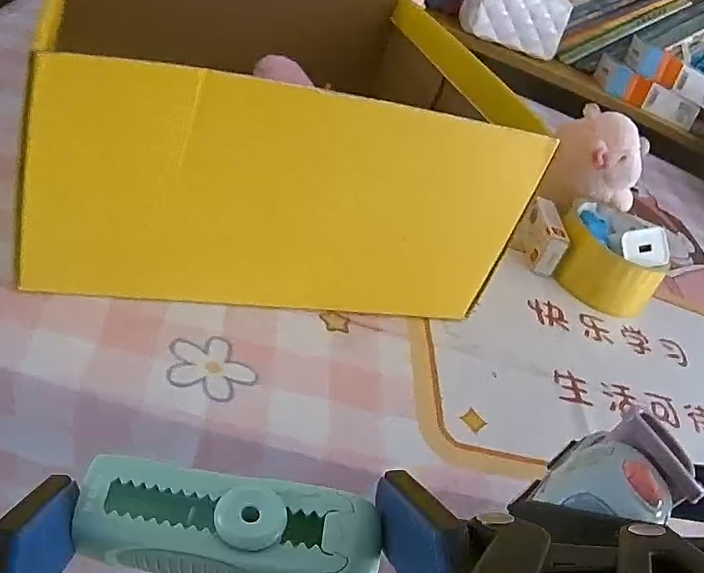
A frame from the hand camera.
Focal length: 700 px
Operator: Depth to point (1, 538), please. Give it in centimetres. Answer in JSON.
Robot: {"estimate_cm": 9.5}
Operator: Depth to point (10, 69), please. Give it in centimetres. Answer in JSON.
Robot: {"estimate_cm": 44.6}
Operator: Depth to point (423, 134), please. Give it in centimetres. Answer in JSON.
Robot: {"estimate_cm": 29.8}
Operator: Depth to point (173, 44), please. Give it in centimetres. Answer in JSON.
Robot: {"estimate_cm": 44.4}
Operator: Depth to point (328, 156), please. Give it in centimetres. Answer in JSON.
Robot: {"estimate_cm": 29.3}
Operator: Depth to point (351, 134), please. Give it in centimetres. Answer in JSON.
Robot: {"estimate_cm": 28.8}
